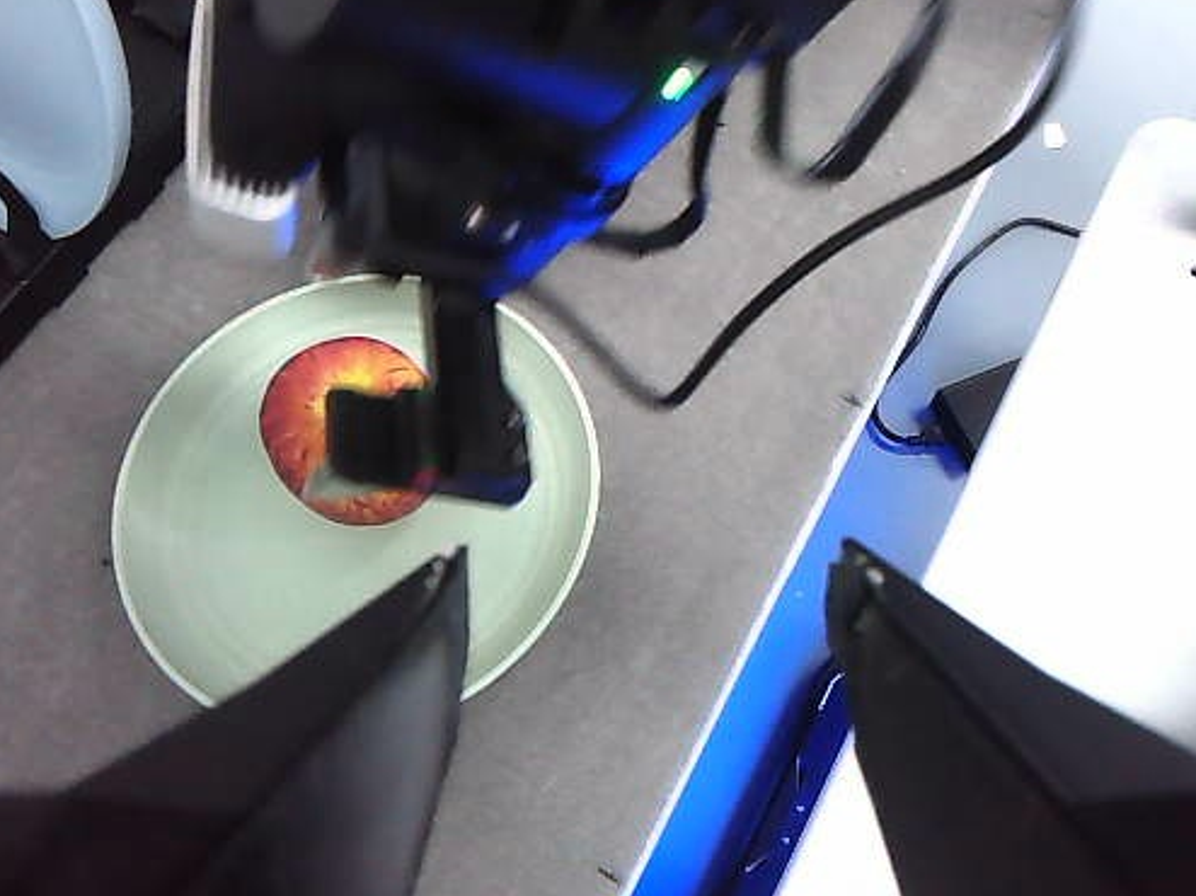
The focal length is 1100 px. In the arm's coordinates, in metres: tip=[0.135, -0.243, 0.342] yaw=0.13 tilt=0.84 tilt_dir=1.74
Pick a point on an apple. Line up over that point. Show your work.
Apple: pixel (299, 410)
Where the gripper would land: (693, 841)
Error right in the picture ≈ -0.150 m
Error up in the picture ≈ 0.150 m
Picture right, in the arm's axes = (cos(yaw), sin(yaw)) = (cos(0.13), sin(0.13)) = (0.992, 0.130)
Picture up, in the arm's axes = (-sin(yaw), cos(yaw)) = (-0.130, 0.992)
Move = error right × picture right + error up × picture up = -0.150 × (0.992, 0.130) + 0.150 × (-0.130, 0.992) = (-0.168, 0.129) m
Target = tip + move = (0.135, -0.243) + (-0.168, 0.129) = (-0.033, -0.114) m
Length of the move = √((-0.168)² + 0.129²) = 0.212 m
Lined up before the move (within 0.02 m)? 0.212 ≥ 0.02, so no
